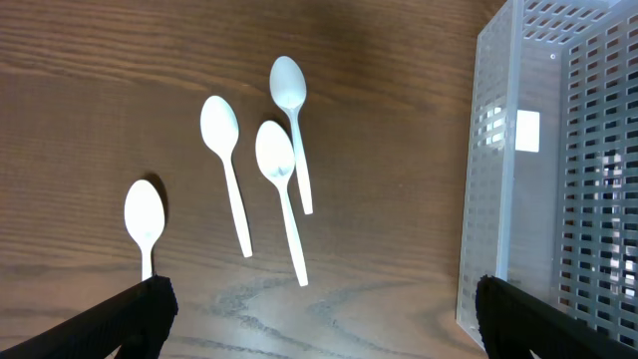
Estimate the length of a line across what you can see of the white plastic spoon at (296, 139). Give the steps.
Actual span ≈ 16.9 cm
Edge pixels: (282, 56), (309, 213)
Apparent span = sqrt((309 - 282)^2 + (213 - 56)^2) = 159 px
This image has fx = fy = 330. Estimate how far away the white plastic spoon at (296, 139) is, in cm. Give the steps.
Depth = focal length * actual span / apparent span = 330 * 16.9 / 159 = 35.1 cm
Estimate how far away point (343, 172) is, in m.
0.340
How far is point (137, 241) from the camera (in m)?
0.315
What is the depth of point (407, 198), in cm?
34.2
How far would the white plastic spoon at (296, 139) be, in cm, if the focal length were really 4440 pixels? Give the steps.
Depth = focal length * actual span / apparent span = 4440 * 16.9 / 159 = 471.9 cm
